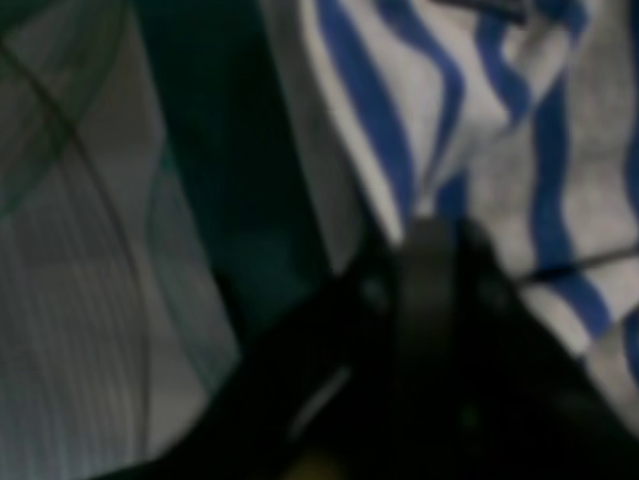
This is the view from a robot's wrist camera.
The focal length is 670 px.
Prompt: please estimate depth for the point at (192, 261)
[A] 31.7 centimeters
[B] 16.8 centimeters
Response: [B] 16.8 centimeters

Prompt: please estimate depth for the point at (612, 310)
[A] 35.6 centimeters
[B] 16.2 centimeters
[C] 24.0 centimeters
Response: [B] 16.2 centimeters

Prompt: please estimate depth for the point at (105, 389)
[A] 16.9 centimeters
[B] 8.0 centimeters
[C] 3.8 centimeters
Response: [A] 16.9 centimeters

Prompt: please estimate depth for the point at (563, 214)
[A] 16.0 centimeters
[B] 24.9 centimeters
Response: [A] 16.0 centimeters

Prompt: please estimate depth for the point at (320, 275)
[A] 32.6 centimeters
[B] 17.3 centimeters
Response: [B] 17.3 centimeters

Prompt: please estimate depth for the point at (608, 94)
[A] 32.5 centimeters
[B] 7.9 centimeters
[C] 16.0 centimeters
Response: [C] 16.0 centimeters

